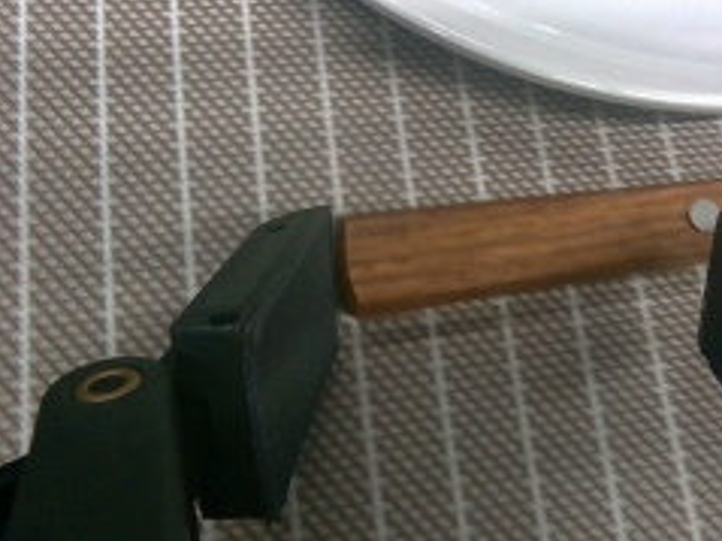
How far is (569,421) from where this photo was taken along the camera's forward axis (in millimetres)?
108

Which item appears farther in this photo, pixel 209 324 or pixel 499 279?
pixel 499 279

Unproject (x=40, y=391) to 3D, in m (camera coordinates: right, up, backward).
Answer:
(-0.049, -0.018, -0.110)

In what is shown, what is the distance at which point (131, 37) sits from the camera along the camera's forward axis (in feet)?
0.407

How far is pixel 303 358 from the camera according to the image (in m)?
0.081

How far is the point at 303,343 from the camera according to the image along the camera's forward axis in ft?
0.266

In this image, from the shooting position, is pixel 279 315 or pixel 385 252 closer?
pixel 279 315

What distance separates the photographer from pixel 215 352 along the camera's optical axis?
2.70 inches

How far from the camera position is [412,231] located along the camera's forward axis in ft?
0.334

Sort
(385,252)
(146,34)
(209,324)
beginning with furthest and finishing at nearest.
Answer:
(146,34) > (385,252) > (209,324)

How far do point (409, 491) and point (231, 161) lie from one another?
63 millimetres

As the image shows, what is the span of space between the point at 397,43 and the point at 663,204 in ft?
0.190

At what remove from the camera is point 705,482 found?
0.346ft

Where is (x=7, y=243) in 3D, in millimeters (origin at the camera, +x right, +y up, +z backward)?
(-56, 5, -116)

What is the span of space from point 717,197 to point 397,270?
0.188 ft

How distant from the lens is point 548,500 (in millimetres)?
105

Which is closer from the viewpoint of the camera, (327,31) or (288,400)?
(288,400)

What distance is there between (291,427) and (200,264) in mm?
45

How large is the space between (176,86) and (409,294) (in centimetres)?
5.8

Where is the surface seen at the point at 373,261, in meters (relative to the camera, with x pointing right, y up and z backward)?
(0.002, 0.001, -0.101)

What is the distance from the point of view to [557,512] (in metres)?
0.105

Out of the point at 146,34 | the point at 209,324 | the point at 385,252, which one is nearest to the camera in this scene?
the point at 209,324
